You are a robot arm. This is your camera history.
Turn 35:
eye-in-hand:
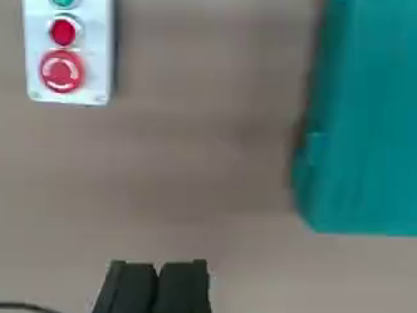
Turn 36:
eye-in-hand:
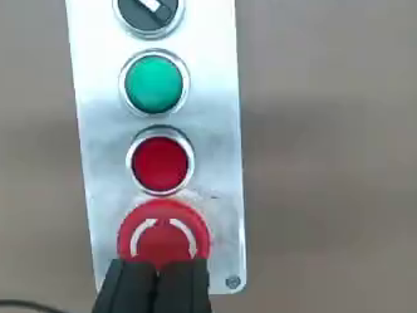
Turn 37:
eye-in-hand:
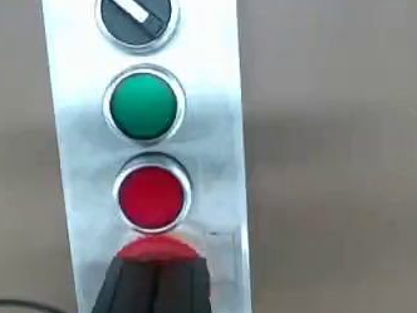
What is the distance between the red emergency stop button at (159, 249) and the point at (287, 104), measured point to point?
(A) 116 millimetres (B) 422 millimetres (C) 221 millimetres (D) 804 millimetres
A
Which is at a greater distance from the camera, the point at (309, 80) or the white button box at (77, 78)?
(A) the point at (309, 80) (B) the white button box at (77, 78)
A
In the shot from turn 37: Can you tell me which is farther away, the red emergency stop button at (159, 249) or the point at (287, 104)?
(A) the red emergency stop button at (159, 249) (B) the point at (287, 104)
B
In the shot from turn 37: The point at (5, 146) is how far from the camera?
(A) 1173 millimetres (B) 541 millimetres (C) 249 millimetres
C
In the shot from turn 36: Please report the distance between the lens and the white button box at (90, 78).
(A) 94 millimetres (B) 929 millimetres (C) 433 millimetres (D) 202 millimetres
D
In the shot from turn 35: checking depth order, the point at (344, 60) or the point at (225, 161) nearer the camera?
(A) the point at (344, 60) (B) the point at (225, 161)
A
